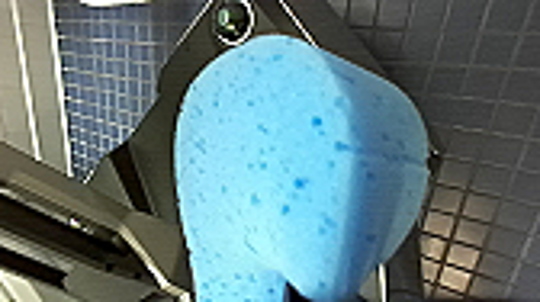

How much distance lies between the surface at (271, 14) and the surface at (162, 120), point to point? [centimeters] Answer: 28.4 cm
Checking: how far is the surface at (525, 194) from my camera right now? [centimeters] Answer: 46.6 cm
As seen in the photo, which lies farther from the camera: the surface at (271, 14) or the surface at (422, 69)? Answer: the surface at (422, 69)
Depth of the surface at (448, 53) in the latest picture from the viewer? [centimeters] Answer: 46.9 cm
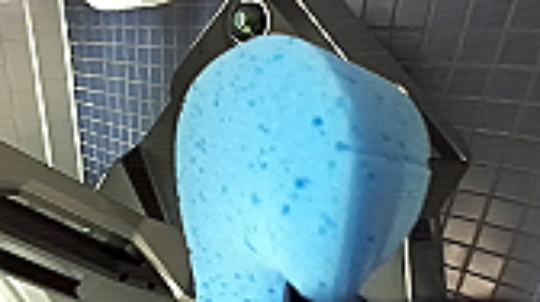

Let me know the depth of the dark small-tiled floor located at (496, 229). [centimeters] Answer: 49.0 cm
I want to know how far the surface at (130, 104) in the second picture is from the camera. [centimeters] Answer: 91.0 cm
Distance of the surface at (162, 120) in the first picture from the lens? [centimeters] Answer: 50.0 cm
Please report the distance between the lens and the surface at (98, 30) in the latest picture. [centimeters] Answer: 91.1 cm
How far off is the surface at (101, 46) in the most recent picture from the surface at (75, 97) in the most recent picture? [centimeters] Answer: 27.1 cm
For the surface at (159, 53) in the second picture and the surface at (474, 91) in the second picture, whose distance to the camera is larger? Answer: the surface at (159, 53) in the second picture
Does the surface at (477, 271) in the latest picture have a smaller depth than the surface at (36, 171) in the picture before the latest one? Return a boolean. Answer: false
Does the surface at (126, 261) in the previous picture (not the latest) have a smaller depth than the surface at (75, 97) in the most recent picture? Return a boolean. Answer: true
